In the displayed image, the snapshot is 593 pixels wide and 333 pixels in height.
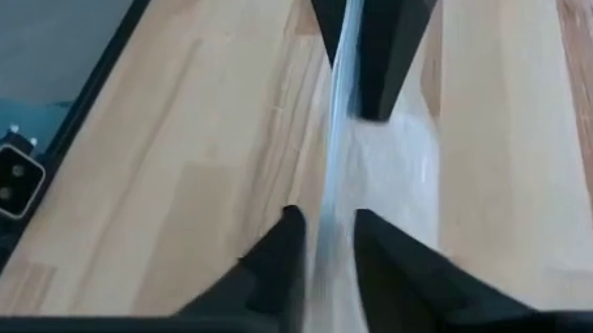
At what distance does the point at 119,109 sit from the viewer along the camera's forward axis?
36.7 cm

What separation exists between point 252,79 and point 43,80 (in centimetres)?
150.9

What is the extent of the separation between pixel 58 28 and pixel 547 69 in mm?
1876

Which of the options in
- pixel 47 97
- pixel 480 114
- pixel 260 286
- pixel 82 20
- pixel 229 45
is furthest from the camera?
pixel 82 20

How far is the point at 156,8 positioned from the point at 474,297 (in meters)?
0.445

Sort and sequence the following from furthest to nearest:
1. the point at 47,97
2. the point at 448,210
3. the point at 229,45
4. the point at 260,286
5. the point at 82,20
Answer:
1. the point at 82,20
2. the point at 47,97
3. the point at 229,45
4. the point at 448,210
5. the point at 260,286

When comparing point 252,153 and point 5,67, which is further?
point 5,67

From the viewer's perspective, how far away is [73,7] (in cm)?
176.8

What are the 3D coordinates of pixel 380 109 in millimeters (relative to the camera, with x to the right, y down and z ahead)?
(22, -15, 109)

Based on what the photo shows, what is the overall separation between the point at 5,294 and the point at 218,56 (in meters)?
0.244

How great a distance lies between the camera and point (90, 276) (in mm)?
291

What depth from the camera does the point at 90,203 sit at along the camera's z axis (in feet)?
1.054

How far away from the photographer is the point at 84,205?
12.64 inches

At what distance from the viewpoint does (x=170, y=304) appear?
0.272 metres

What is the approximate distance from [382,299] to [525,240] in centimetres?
21.7

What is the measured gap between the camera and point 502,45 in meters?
0.337

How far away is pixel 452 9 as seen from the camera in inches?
14.40

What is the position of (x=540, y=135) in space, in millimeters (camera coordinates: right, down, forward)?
(170, -22, 291)

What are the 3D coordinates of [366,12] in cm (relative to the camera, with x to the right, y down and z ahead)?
(1.8, -3.9, 10.5)

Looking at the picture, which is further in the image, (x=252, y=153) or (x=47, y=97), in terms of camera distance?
(x=47, y=97)

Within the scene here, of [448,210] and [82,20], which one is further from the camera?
[82,20]

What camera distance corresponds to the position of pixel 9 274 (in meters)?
0.301

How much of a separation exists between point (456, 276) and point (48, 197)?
0.339 meters
